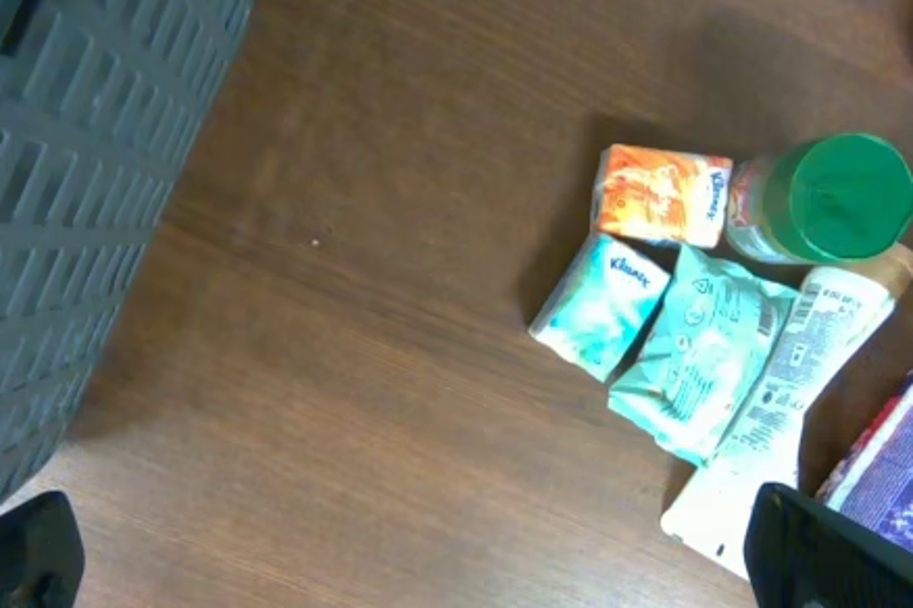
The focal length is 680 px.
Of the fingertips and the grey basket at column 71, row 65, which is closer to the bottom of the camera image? The fingertips.
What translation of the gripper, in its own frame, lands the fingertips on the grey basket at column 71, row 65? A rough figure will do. Left: 11 cm, up: 4 cm, forward: 14 cm.
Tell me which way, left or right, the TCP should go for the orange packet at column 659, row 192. Right.
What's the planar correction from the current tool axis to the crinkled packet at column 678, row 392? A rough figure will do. Right: 15 cm, down: 15 cm.
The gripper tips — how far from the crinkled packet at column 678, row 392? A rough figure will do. 32 cm.
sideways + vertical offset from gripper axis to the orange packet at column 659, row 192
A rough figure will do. Right: 14 cm, down: 5 cm.
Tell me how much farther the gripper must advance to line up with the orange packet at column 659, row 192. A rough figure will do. 31 cm.
